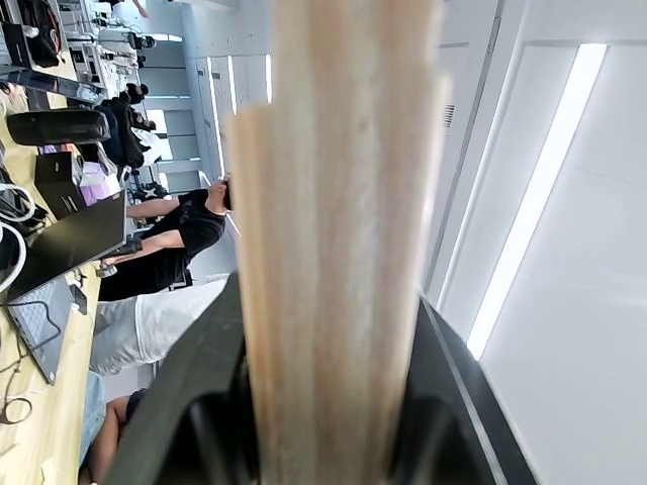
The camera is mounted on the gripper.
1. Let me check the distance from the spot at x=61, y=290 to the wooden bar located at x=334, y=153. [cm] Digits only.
111.5
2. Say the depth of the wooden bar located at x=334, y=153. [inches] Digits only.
2.0
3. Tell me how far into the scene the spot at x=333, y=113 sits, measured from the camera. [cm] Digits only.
4.8
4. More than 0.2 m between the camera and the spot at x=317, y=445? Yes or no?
no
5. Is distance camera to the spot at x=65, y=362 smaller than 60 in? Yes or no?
yes
